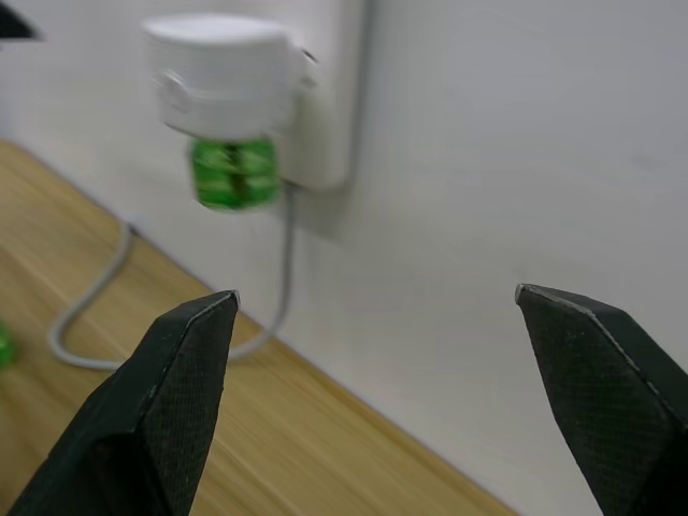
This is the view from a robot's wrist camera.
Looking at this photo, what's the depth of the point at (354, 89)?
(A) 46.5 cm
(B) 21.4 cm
(B)
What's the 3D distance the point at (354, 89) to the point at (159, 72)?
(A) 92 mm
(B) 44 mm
(A)
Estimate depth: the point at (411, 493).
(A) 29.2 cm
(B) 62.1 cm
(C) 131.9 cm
(A)
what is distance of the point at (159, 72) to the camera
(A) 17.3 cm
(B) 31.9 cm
(A)
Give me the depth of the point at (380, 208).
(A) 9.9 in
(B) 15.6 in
(A)
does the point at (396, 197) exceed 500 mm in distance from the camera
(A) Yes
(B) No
(B)
